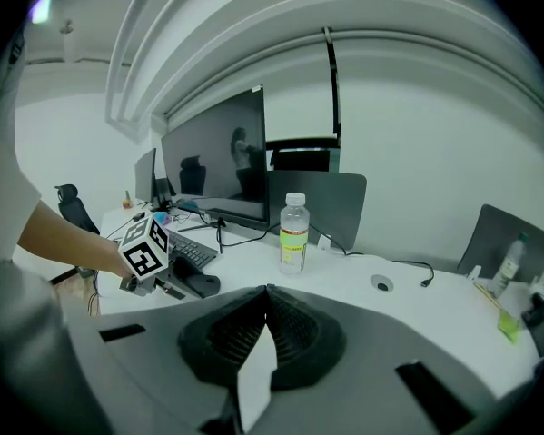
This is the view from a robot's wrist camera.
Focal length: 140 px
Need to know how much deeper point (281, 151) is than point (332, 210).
That's about 31.1 cm.
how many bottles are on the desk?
there are two bottles.
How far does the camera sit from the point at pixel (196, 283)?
It's about 26.8 cm away.
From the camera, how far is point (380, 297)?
Approximately 24.9 cm.
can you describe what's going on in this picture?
it's an office with a long white desk that has a big monitor, a keyboard and some plastic bottles on it. someone's arm reaches in from the left next to a cube covered in black and white markers, and a dark gripper shows at the bottom. there's an office chair in the background on the left.
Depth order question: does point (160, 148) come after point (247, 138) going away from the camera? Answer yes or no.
Yes
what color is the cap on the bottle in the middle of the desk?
it's white.
